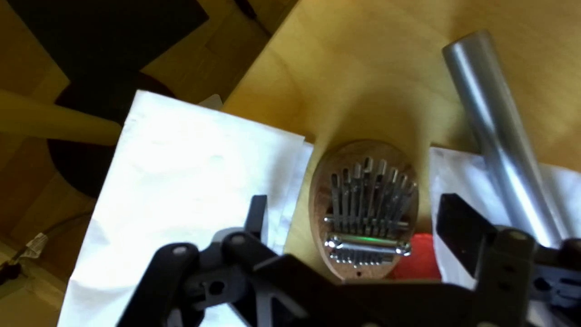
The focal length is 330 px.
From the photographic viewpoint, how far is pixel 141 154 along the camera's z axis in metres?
0.161

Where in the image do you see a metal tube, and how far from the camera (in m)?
(502, 136), 0.160 m

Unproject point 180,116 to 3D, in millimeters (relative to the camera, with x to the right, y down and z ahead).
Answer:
(-53, -23, 158)

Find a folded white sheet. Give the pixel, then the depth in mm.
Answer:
(190, 167), 163 mm

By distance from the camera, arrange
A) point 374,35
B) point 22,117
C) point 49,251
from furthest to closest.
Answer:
point 49,251, point 22,117, point 374,35

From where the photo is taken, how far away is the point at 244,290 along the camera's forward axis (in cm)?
11.7

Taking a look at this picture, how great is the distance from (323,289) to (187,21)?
0.974 metres

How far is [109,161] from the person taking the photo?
0.858 meters

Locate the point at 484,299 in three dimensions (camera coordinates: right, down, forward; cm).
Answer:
(4.5, 3.1, 7.8)

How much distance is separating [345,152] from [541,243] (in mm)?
105

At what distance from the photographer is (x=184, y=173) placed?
0.537 feet

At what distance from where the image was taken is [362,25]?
0.173 meters

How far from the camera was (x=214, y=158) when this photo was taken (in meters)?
0.163

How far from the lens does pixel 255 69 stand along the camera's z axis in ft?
0.556

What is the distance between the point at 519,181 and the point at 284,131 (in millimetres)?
117

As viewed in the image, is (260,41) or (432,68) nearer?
(432,68)

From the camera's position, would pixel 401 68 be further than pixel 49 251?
No

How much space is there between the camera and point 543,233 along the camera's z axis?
0.525 ft

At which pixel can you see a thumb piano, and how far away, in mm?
[366,214], 152 mm

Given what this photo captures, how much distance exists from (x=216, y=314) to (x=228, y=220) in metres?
0.047
